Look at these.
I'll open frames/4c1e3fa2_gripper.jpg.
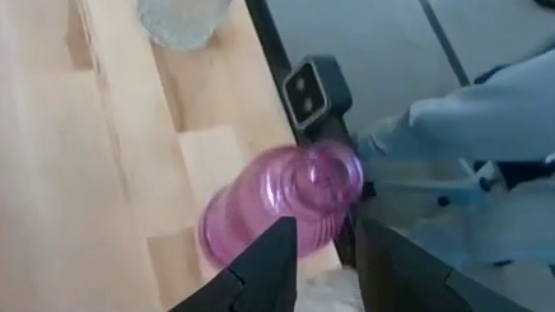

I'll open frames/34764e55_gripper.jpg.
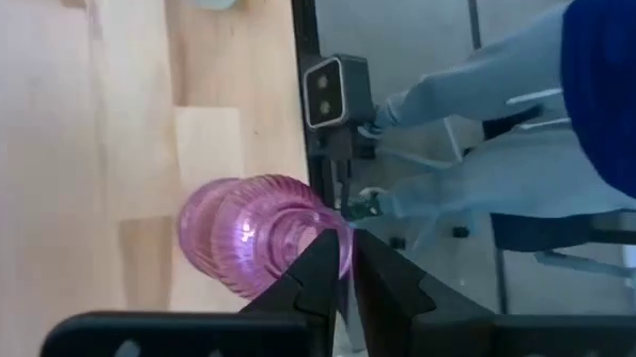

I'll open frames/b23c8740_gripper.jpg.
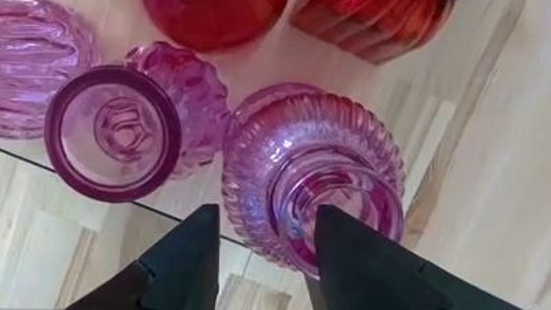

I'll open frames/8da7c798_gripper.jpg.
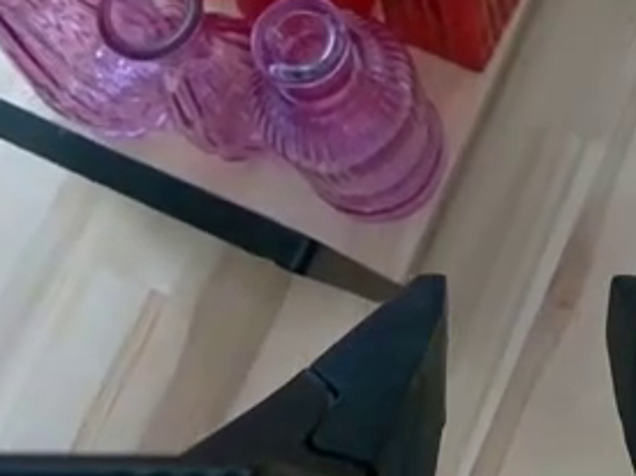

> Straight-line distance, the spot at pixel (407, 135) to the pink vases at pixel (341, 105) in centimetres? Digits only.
4
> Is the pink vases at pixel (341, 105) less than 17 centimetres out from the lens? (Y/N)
N.
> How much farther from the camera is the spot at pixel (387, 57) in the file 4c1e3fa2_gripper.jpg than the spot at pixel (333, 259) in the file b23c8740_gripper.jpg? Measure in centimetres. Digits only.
169
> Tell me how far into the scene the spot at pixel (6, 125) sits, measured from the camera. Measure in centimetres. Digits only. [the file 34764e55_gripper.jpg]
18
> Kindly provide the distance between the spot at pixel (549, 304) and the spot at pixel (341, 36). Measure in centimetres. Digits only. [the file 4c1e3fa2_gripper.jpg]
137
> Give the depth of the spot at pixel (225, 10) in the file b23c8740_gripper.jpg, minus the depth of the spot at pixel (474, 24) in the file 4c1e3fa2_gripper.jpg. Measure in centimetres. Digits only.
-202
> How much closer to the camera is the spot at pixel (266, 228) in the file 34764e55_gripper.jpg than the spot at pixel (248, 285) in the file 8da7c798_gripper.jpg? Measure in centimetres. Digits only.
26
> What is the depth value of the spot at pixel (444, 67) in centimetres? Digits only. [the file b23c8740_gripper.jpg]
28
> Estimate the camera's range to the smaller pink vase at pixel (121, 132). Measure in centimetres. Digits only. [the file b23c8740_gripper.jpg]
12
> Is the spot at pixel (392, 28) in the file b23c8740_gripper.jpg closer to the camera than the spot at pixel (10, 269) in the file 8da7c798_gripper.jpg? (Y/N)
Y.
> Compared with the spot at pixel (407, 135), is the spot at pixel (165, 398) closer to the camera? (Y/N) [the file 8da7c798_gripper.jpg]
N.
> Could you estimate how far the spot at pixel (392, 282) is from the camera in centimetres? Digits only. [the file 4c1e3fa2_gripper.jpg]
7
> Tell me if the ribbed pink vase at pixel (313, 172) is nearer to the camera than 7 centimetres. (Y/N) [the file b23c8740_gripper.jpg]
N.
